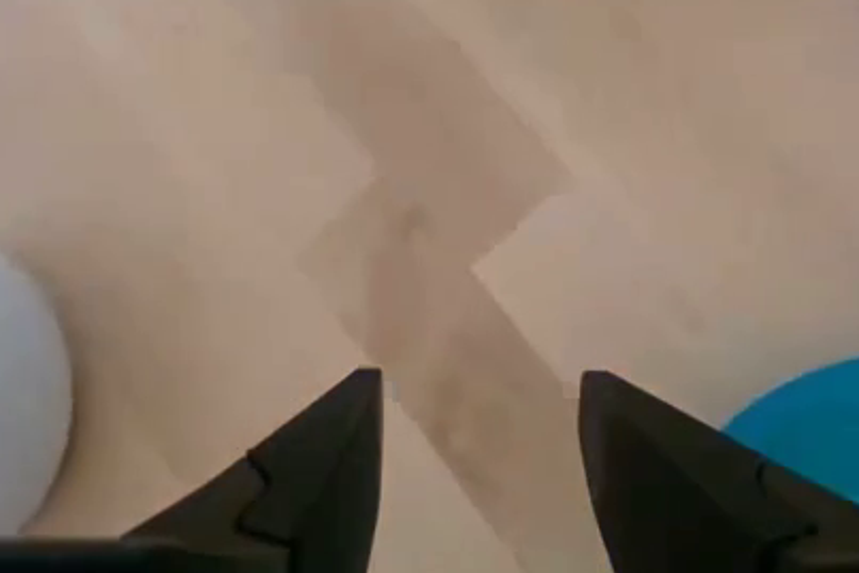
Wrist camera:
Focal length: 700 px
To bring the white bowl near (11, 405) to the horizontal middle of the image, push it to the right.
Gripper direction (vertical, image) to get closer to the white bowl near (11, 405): down.
